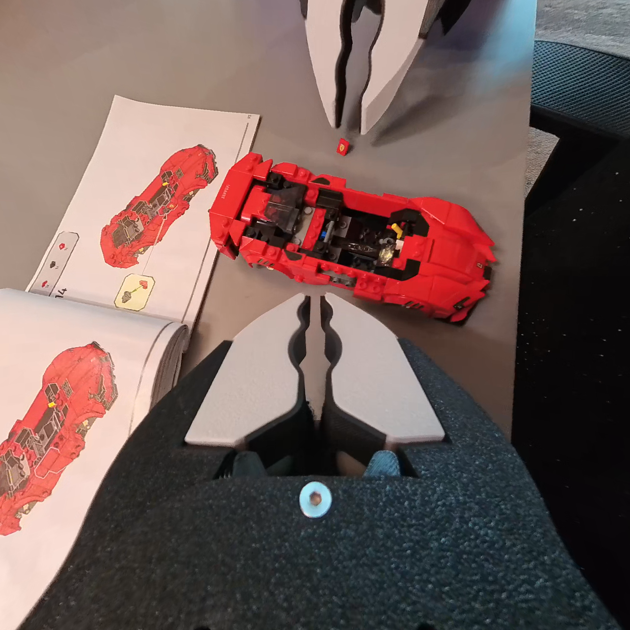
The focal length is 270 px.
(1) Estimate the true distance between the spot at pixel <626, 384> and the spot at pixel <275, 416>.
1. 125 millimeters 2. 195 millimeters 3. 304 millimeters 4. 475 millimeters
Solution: 2
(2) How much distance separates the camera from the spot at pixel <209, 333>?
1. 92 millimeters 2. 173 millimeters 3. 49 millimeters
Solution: 2
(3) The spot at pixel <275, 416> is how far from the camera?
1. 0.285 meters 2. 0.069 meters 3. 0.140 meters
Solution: 2
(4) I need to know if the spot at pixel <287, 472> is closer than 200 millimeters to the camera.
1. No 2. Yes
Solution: 2
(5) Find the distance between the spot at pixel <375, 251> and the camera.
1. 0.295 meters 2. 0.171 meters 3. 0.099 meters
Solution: 2
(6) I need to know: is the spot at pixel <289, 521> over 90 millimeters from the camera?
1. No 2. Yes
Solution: 1
